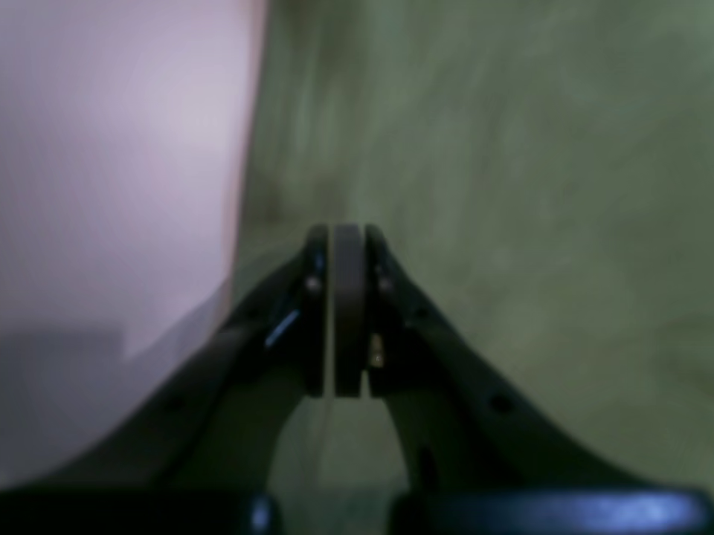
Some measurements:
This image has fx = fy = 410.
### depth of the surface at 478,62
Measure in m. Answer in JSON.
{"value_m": 0.15}

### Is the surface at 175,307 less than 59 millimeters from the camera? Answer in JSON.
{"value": false}

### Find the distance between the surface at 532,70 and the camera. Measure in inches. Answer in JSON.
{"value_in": 6}

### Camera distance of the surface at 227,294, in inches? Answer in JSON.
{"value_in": 5}

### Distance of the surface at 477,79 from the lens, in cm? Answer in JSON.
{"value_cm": 15}

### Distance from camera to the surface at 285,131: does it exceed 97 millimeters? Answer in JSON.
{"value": true}

